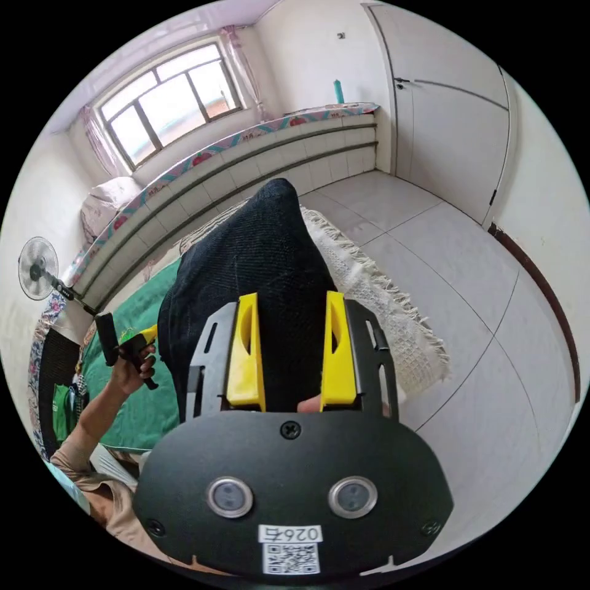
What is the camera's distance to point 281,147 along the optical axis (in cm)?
133.0

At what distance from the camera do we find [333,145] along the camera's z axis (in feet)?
4.921

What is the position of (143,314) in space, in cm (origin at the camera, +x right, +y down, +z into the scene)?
(-71.5, 6.9, 61.1)

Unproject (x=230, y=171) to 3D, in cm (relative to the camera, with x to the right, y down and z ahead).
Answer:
(-64.2, -122.0, 131.2)

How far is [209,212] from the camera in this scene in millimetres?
1509

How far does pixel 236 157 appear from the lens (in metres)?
1.239

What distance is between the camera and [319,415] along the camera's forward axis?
0.049 meters

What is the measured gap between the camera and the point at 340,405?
61mm

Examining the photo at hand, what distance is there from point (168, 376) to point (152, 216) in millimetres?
1640

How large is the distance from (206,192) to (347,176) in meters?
1.722

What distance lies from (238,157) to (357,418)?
74.93 inches

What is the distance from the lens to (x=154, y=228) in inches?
51.72

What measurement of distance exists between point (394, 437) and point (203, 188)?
6.321 ft

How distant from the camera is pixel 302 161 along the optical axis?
5.037ft

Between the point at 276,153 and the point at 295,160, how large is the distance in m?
0.226

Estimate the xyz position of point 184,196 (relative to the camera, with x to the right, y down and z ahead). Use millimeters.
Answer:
(-1083, -978, 1274)

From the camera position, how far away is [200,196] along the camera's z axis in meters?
1.357

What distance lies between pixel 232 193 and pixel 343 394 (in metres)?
1.923
